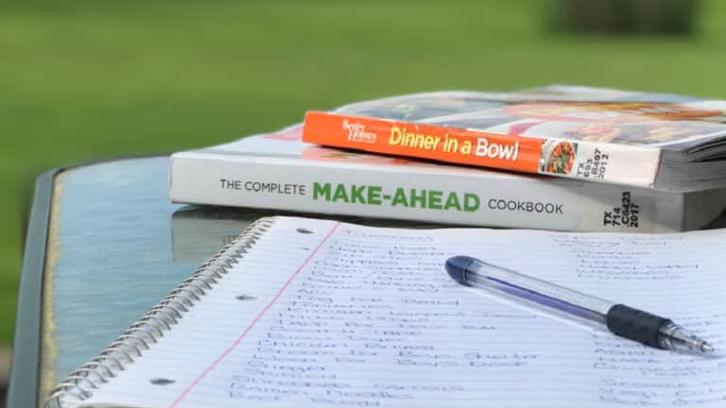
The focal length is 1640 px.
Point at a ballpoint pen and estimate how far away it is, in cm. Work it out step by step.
Pixel: (578, 306)
Endpoints: (446, 263), (712, 348)
Apparent size = sqrt((712 - 446)^2 + (348 - 263)^2) = 279 px
True size: about 11.5 cm
Depth = focal length * true size / apparent size = 1640 * 11.5 / 279 = 67.6 cm
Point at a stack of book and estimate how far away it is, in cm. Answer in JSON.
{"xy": [509, 159], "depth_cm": 82.8}
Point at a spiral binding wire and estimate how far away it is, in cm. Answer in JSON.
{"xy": [149, 326], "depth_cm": 65.2}
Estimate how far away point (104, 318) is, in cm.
70.8
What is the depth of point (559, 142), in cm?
81.4
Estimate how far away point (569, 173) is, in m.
0.81
